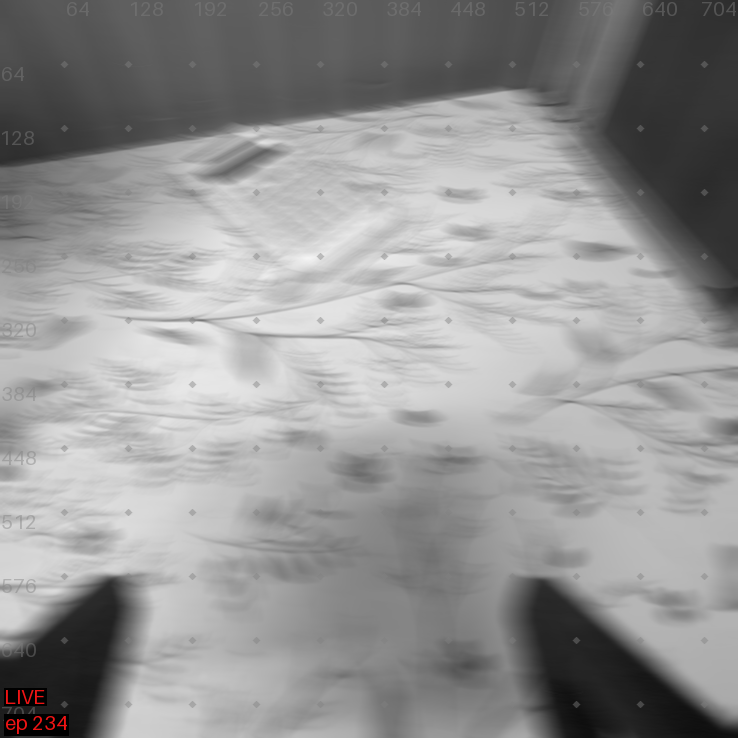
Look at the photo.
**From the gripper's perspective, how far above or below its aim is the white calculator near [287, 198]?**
5.3 cm up

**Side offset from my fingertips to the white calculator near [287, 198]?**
3.2 cm to the left

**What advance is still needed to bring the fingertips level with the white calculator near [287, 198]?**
Approx. 25.2 cm

